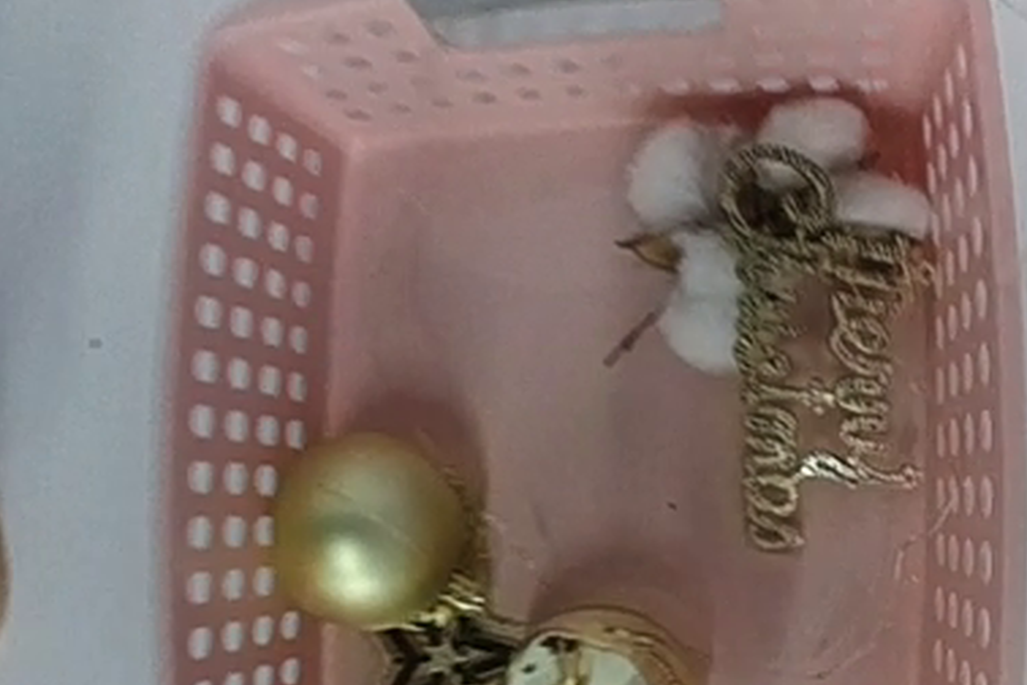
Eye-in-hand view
Sweeping the gripper from the image's right edge toward its left edge, which object does it meet first, the black-and-gold star at x=433, y=683 or the gold script ornament at x=819, y=387?
Answer: the gold script ornament
If the arm picks up objects in order from the left of the image to the right, which does it grab first, the matte gold ball at x=368, y=525 or the gold script ornament at x=819, y=387?
Answer: the matte gold ball
After rotating the frame by 180°, which direction from the matte gold ball at x=368, y=525, right or left, would you look to find the white cotton sprig at x=718, y=213?
Answer: left
Would a coin placed midway between the black-and-gold star at x=433, y=683 and the white cotton sprig at x=718, y=213 be on the left of the white cotton sprig at x=718, y=213 in the photo?
Answer: yes
If the image is covered over from the bottom upward, is the matte gold ball at x=368, y=525 hidden before the gold script ornament at x=819, y=387?
Answer: yes
